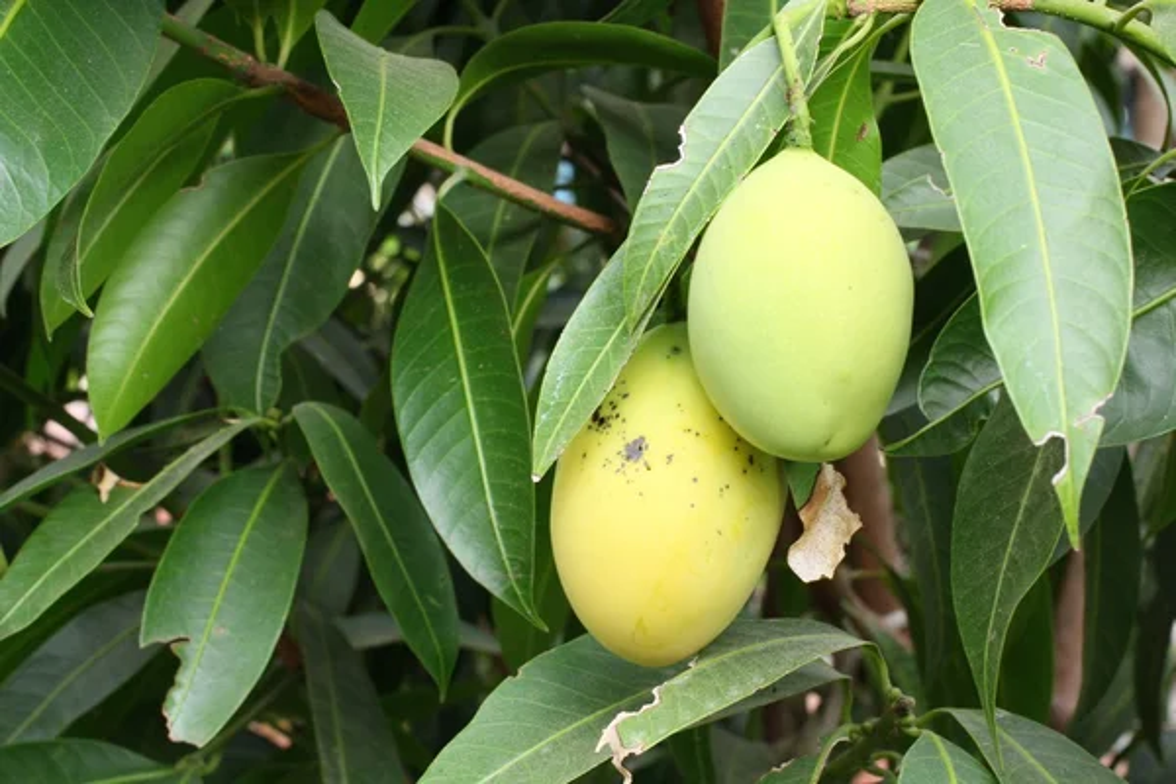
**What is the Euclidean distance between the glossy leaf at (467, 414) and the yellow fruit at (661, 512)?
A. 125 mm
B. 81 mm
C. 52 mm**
A. 125 mm

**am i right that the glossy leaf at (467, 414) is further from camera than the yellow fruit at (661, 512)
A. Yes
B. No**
A. Yes

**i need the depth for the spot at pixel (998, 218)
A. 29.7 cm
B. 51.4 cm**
B. 51.4 cm

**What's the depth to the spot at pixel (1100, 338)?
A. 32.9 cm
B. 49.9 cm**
B. 49.9 cm

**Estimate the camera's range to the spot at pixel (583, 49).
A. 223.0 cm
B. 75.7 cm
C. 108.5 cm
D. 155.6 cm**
B. 75.7 cm

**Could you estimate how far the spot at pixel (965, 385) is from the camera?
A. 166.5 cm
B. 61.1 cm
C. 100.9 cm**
B. 61.1 cm

